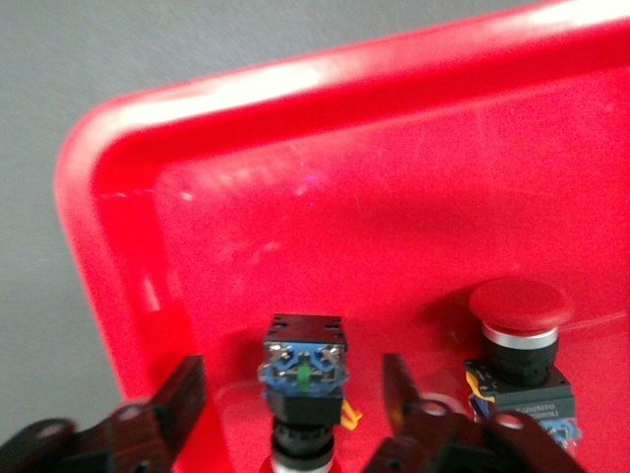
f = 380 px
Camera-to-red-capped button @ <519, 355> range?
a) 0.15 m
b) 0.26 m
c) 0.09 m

a

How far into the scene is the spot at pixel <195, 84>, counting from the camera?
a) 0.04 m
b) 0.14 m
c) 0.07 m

b

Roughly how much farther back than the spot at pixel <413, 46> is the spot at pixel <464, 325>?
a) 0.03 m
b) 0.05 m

b

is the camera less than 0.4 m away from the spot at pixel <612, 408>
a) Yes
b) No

a

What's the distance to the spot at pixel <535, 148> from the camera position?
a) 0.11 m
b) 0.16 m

b

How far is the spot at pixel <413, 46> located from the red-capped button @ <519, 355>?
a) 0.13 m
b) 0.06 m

a

